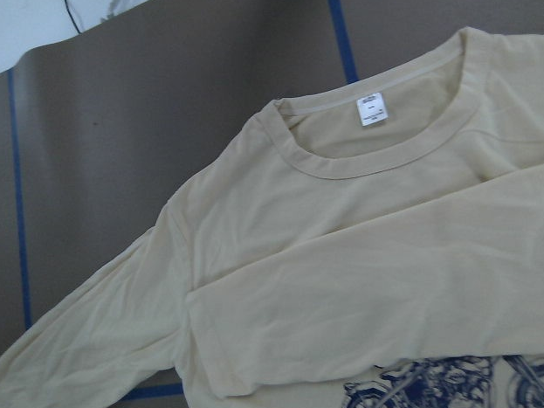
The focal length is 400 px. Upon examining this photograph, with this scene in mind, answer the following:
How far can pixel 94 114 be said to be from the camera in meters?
0.45

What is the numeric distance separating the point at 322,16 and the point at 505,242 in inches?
9.63

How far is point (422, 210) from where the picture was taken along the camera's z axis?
313mm

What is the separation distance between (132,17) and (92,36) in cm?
5.7

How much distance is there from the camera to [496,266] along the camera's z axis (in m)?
0.29

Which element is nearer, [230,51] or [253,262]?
[253,262]

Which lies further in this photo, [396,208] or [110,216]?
[110,216]

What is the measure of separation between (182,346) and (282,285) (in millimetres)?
114

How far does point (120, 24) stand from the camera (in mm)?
449

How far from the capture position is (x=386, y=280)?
317 mm

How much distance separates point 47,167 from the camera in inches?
18.18

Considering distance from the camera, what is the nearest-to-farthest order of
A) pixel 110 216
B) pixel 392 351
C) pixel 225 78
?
1. pixel 392 351
2. pixel 225 78
3. pixel 110 216

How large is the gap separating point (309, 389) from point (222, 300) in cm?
10.4

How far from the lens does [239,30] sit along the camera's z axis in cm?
39.5

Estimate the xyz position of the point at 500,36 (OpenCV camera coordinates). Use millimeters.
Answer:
(175, -128, 307)

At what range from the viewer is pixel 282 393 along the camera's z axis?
338 millimetres

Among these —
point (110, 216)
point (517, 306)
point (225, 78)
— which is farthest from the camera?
point (110, 216)

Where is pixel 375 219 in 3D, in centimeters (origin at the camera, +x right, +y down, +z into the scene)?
(8.4, 1.3, 32.5)

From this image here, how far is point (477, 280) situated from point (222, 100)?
27.1 centimetres

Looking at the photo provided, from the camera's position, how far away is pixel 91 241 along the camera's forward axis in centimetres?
42.8

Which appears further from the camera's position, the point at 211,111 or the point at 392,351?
the point at 211,111

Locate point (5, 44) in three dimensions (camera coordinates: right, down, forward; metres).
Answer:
(-0.441, -0.265, 0.664)

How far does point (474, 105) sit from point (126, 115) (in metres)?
0.34
